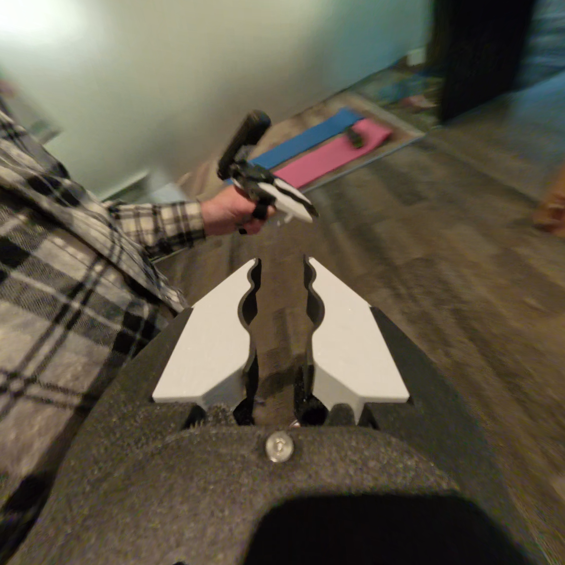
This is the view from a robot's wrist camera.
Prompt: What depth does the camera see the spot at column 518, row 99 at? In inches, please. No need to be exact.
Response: It's roughly 74 in from the lens.

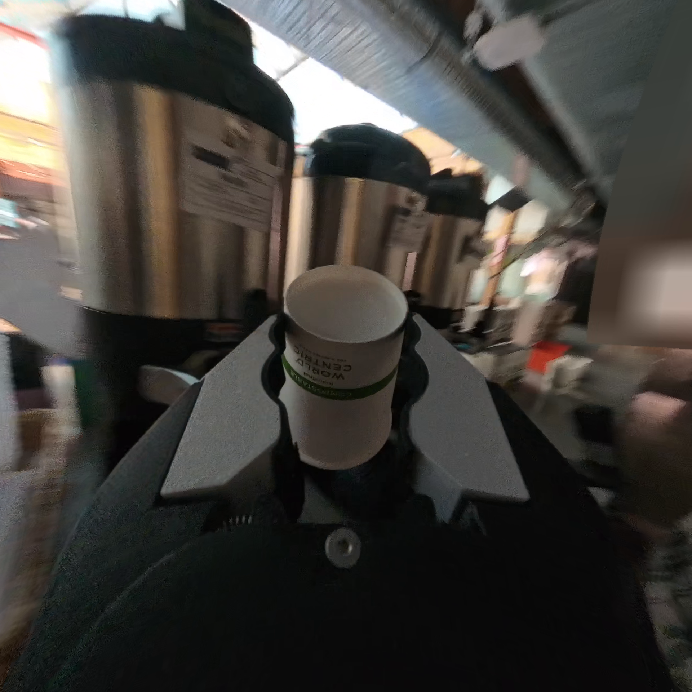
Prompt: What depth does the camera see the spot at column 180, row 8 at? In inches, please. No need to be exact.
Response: It's roughly 9 in from the lens.

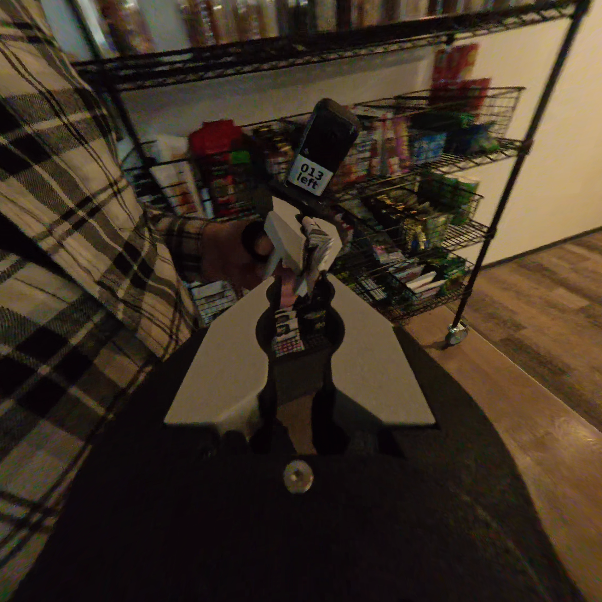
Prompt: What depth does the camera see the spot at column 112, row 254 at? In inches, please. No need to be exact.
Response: It's roughly 8 in from the lens.

